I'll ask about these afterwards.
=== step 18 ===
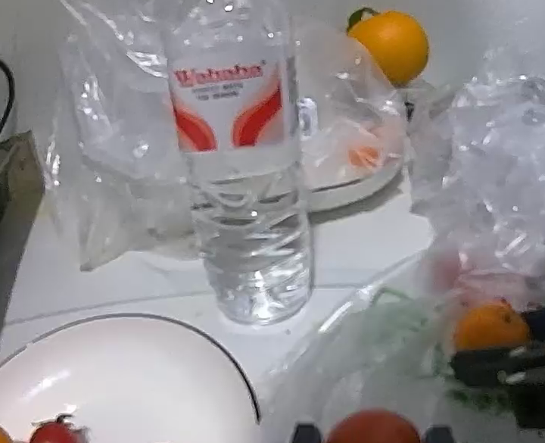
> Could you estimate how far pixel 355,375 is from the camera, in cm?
19.7 cm
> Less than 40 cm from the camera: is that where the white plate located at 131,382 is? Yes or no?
yes
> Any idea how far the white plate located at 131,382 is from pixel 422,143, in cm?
25.7 cm
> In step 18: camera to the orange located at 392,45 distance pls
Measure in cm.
46.5 cm
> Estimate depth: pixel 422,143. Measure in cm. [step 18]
33.4 cm
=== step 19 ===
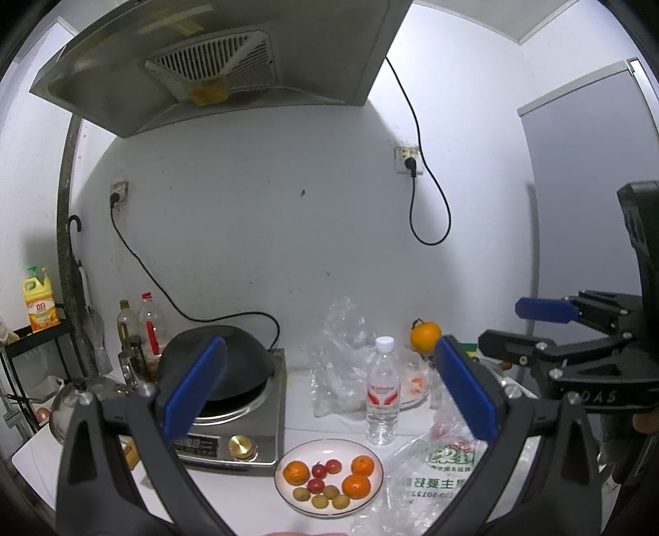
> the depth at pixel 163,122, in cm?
62.3 cm
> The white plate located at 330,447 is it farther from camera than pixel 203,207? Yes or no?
no
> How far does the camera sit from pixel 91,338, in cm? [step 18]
23.8 cm
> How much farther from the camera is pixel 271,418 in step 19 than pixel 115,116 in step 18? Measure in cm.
10.4 cm
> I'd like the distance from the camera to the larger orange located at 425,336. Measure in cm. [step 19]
65.4 cm
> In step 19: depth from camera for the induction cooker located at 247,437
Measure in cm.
34.4 cm
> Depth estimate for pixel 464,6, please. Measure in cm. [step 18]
56.7 cm
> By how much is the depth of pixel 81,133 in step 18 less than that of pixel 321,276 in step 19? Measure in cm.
43.0 cm
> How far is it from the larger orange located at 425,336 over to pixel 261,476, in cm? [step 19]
54.5 cm
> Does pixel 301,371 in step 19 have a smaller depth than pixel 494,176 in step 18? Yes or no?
no
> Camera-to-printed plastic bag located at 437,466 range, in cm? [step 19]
30.8 cm
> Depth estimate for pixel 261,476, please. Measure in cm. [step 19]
31.9 cm
